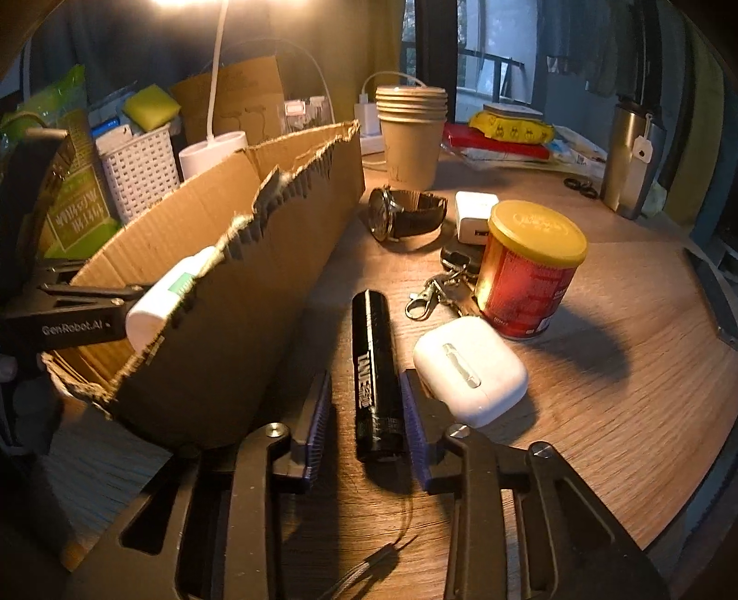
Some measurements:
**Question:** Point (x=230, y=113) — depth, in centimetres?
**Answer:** 28.6 cm.

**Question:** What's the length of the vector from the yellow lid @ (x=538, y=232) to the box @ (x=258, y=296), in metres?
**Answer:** 0.127 m.

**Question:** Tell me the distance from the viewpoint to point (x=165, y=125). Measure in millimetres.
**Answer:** 241 mm.

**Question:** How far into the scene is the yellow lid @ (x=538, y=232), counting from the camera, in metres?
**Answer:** 0.115 m.

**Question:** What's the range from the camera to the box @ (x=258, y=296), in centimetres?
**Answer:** 10.0 cm.

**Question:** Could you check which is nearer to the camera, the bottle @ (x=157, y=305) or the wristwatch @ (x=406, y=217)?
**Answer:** The bottle.

